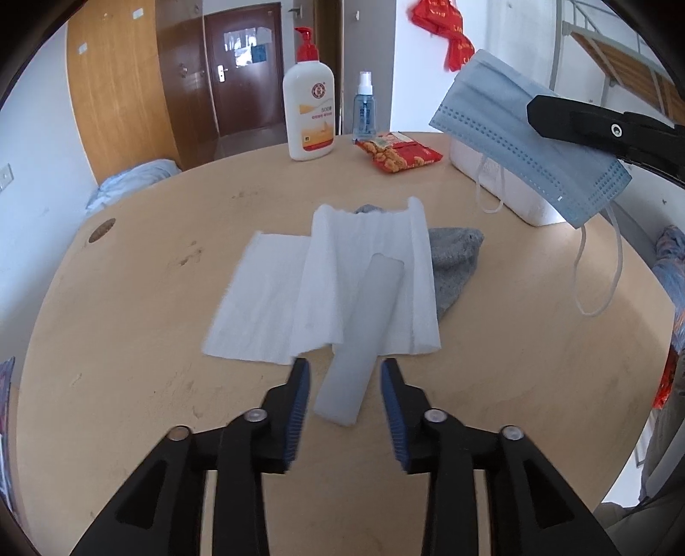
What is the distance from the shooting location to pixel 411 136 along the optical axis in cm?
42.6

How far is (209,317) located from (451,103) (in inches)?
7.55

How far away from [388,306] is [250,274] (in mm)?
105

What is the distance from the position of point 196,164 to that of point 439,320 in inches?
80.36

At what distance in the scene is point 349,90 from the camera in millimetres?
1610

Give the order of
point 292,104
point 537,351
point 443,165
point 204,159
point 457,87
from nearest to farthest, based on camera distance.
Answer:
1. point 457,87
2. point 537,351
3. point 292,104
4. point 443,165
5. point 204,159

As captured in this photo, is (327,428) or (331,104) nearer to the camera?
(327,428)

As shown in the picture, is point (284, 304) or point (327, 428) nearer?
point (327, 428)

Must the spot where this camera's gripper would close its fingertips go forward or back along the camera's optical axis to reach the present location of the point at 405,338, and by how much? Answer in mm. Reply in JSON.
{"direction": "forward", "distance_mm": 24}

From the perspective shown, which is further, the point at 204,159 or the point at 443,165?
the point at 204,159

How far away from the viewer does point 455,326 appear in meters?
0.161

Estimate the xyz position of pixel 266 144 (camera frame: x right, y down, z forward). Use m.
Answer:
(-0.876, -1.713, 2.500)

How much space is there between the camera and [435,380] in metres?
0.139

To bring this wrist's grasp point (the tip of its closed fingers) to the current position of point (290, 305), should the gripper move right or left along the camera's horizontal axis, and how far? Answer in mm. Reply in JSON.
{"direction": "left", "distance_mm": 35}

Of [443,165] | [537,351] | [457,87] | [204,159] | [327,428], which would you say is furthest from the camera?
[204,159]

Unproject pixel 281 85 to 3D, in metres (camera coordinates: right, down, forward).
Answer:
(-0.879, -2.953, 2.699)

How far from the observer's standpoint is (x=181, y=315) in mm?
167

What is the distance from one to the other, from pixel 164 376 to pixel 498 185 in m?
0.381

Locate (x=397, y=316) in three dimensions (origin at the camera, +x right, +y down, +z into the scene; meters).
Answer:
(0.033, 0.012, 0.160)

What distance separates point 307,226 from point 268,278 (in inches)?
2.73

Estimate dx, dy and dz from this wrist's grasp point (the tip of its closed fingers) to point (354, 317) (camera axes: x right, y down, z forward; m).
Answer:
(0.006, -0.023, 0.026)

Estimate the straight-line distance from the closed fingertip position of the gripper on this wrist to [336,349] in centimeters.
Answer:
1.8

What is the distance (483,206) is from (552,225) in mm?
108

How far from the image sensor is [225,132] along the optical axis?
2.933 metres

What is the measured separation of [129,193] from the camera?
2.805 feet

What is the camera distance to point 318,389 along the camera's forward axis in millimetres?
137

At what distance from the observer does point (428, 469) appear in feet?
0.215
